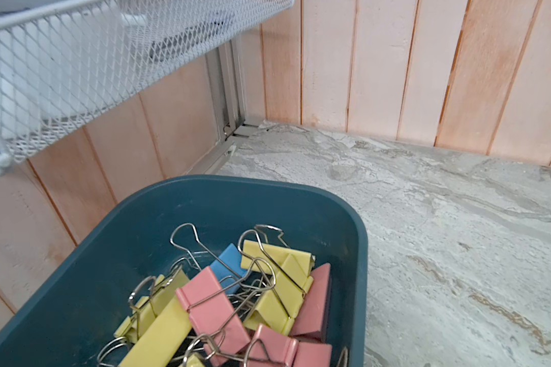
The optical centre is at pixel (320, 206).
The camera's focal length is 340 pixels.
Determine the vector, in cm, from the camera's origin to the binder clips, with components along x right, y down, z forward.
(-6.7, 5.4, 20.9)
